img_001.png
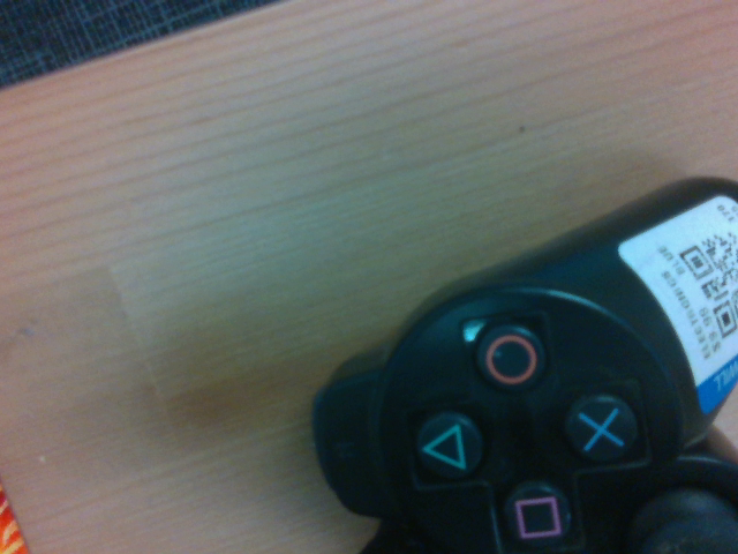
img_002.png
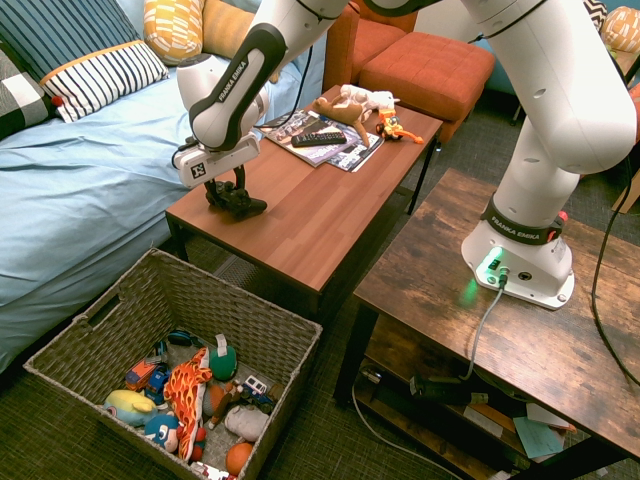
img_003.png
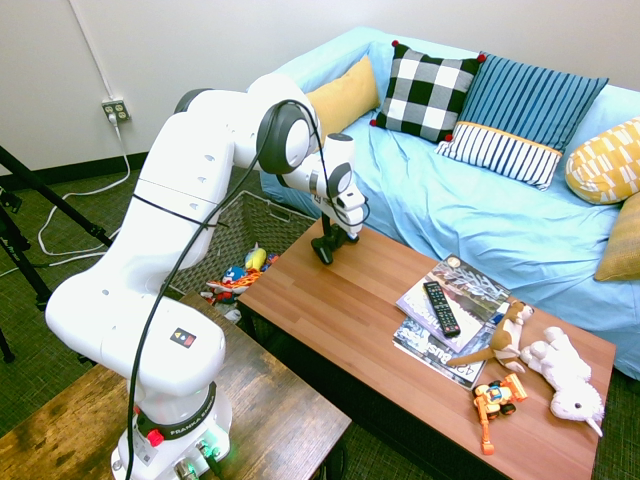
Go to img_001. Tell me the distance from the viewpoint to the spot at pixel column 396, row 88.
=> 12.4 centimeters.
